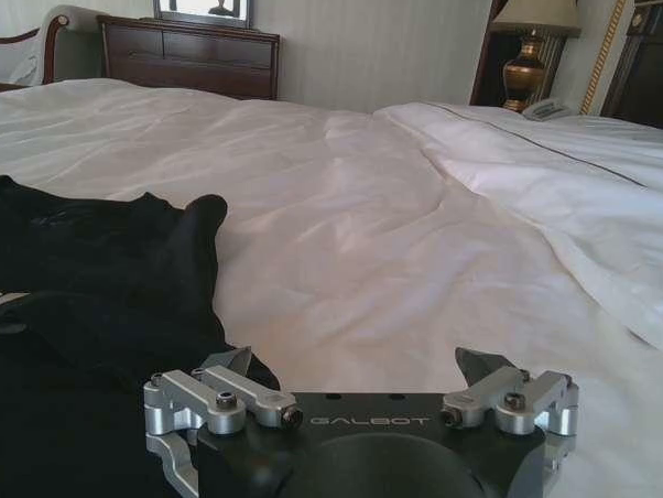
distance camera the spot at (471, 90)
3.56 m
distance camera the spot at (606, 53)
1.99 m
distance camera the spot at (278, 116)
1.21 m
